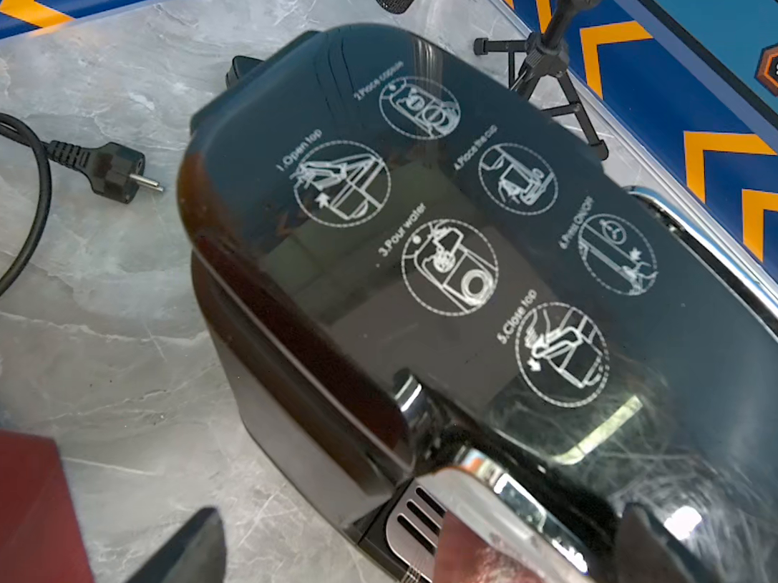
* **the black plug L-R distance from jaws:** Left: 215 mm
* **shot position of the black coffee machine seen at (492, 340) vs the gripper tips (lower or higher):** Higher
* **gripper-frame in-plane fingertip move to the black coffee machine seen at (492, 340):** Right: 16 mm; up: 20 mm
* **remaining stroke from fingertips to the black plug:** 262 mm
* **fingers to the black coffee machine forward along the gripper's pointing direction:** 32 mm
